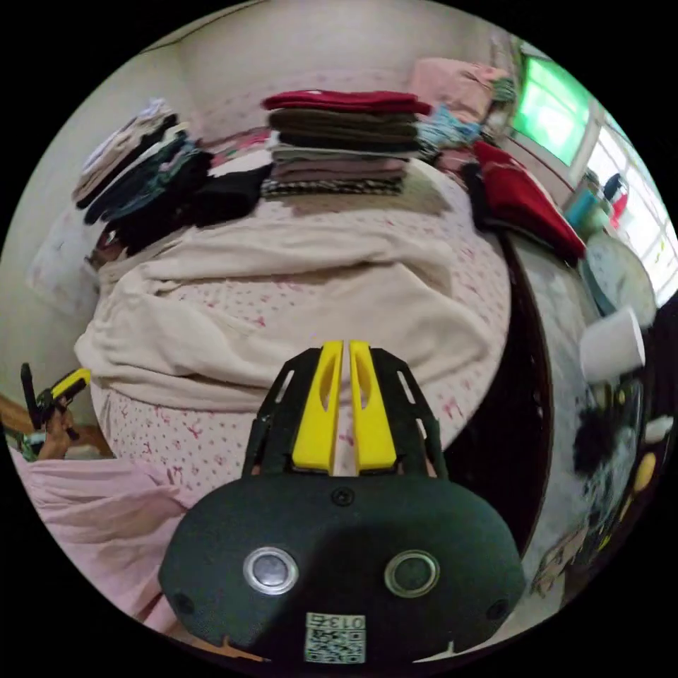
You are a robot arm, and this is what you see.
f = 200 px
How far back from the lens is the surface at [315, 289], in inches?
Answer: 16.7
Tell me how far into the scene the surface at [239, 186] sits, measured from the camera. Report lengths in inches.
Answer: 19.6
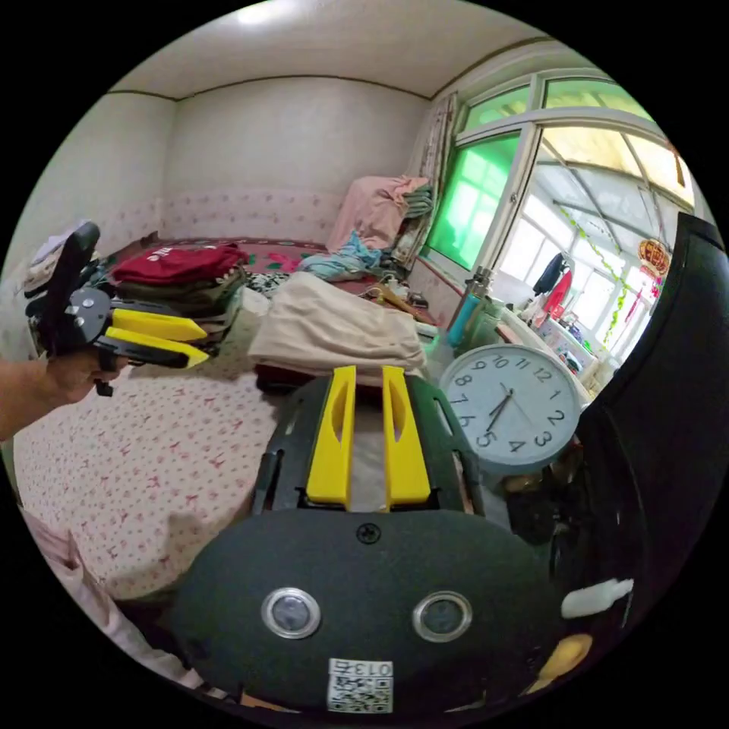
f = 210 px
How far back from the lens is the surface at [352, 200], in inches?
Answer: 83.5
Tell me how far into the scene the surface at [270, 190] sits, measured from the camera. Report lengths in inches.
Answer: 90.7
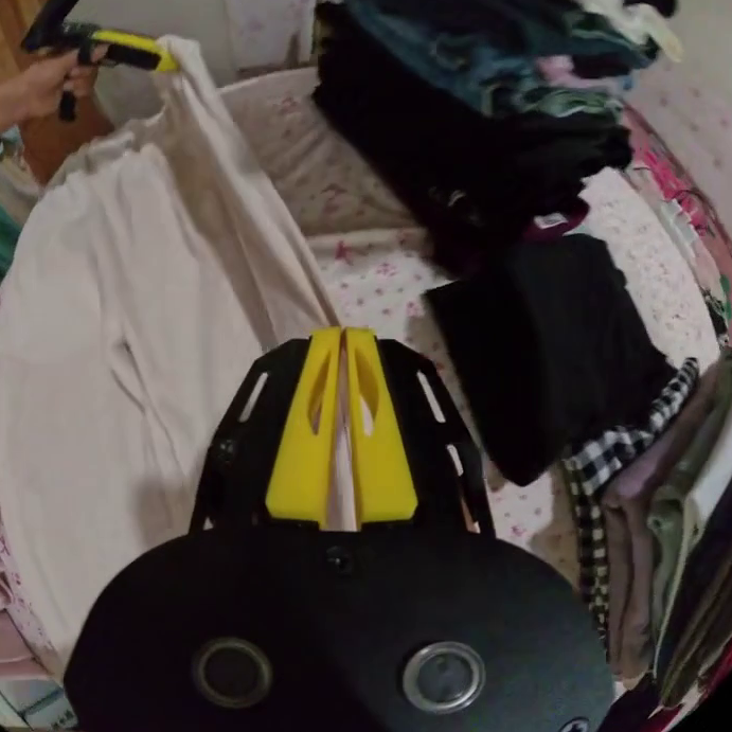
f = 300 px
How far back from the lens is the surface at [435, 188], in inches?
Answer: 14.3
Tell me how far into the scene the surface at [305, 101] sits, measured from the camera. Report lengths in inches.
Answer: 19.1
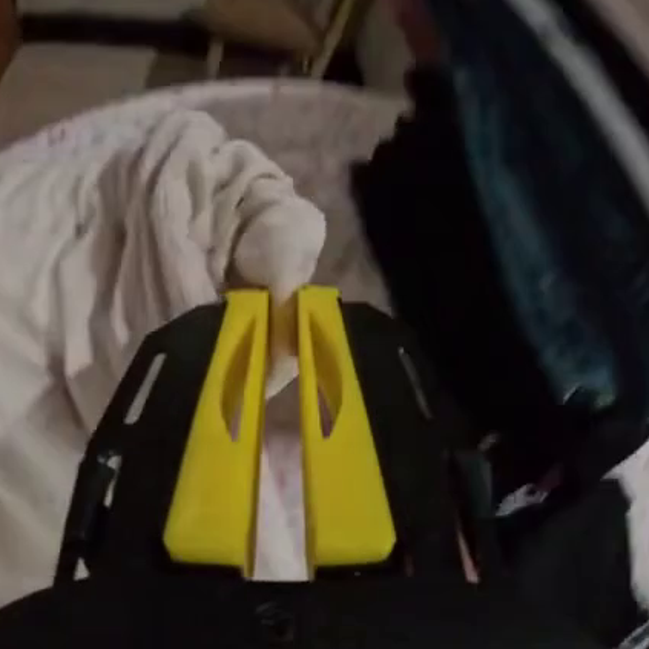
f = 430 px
How far back from the lens is the surface at [474, 174], in inches?
Answer: 17.0
Tell me how far into the scene the surface at [516, 220] sits, measured from the camera. Report lengths in inches.
Answer: 15.8
